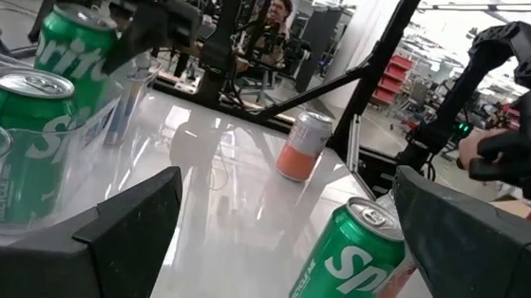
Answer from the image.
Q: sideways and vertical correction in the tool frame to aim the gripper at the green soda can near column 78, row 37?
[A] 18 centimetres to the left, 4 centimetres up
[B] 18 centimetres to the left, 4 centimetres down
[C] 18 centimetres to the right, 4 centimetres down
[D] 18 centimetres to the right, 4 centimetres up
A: A
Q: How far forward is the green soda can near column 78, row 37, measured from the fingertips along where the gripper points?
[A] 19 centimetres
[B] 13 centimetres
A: A
